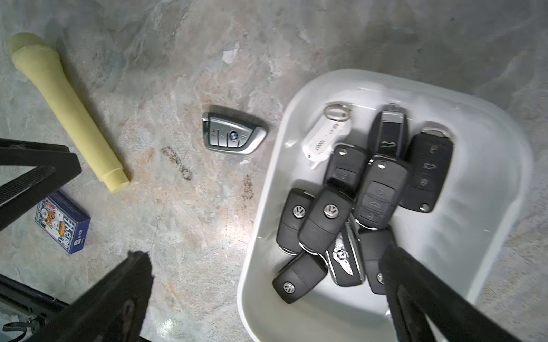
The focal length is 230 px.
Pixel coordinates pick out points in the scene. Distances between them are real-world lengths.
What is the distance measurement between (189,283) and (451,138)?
326 millimetres

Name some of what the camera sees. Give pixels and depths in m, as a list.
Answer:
- box (325, 319): 0.259 m
- key (234, 133): 0.257 m

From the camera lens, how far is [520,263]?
212 mm

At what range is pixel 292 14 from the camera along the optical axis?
243 mm

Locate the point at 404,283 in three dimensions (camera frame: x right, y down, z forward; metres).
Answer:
(0.045, 0.036, 0.084)

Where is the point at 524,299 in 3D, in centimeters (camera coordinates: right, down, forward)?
(21.5, 10.3, 21.3)

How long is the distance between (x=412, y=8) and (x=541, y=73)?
0.376 ft

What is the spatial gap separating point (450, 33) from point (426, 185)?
0.422 feet

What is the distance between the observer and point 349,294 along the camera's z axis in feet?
0.823

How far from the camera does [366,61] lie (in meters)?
0.229

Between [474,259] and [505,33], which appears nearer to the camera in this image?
[474,259]

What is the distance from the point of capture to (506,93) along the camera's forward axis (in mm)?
205

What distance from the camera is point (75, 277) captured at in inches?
14.14

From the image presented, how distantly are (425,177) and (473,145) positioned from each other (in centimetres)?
5.3

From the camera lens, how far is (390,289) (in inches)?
3.67

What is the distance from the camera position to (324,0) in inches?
9.22

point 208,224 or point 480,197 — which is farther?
point 208,224

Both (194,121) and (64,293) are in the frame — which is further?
(64,293)
